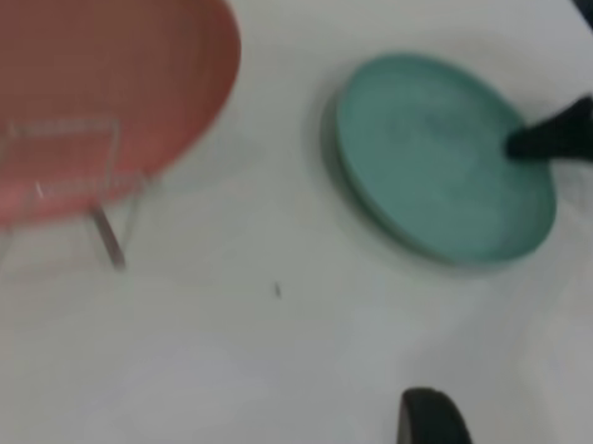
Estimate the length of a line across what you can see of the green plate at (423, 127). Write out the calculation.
Real size ≈ 19.3 cm
Opposite edges: (346, 90), (546, 237)
Size in pixels = √((546 - 346)² + (237 - 90)²) = 248 px
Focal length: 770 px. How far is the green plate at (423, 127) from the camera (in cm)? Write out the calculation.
Depth = focal length · real size / size in pixels = 770 · 19.3 / 248 = 59.9 cm
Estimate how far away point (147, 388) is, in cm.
43.5
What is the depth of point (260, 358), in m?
0.474
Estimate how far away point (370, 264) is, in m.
0.546
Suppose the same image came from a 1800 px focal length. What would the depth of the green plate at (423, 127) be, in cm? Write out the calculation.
Depth = focal length · real size / size in pixels = 1800 · 19.3 / 248 = 140.1 cm
